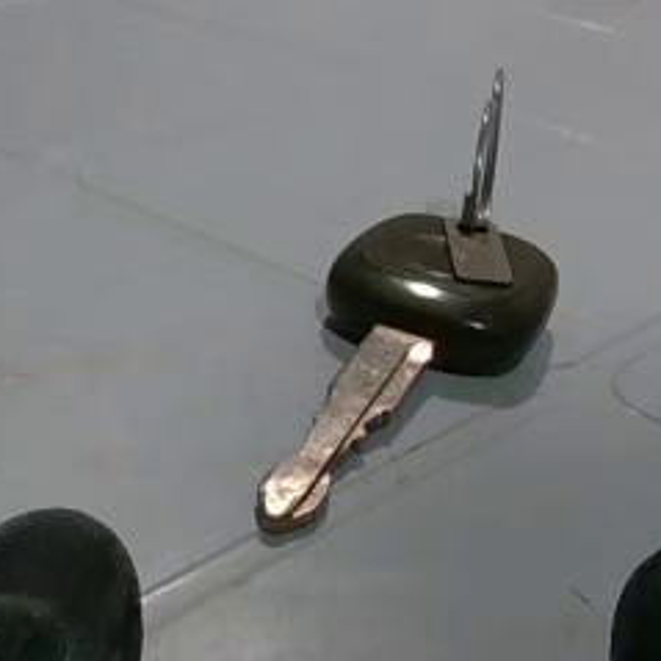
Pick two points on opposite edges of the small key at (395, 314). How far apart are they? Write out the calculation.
Physical size ≈ 2.9 cm
Edges: (334, 260), (461, 371)
Size in pixels = √((461 − 334)² + (371 − 260)²) = 169 px
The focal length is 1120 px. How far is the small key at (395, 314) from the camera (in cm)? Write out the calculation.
Depth = focal length × physical size / size in pixels = 1120 × 2.9 / 169 = 19.2 cm
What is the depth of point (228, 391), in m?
0.172
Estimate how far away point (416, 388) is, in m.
0.180
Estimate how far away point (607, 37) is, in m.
0.391
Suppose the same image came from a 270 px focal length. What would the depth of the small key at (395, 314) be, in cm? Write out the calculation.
Depth = focal length × physical size / size in pixels = 270 × 2.9 / 169 = 4.6 cm
